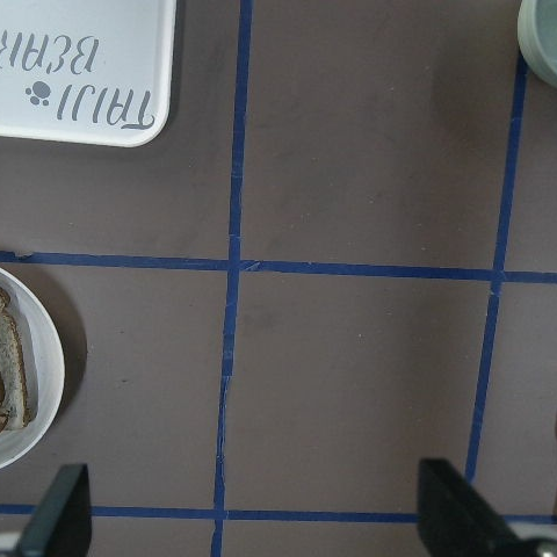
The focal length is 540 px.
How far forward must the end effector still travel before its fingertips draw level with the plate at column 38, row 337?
315 mm
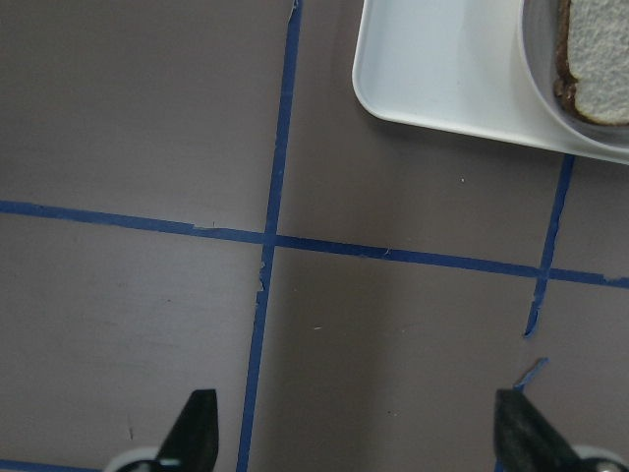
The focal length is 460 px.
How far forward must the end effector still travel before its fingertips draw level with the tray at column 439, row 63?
223 mm
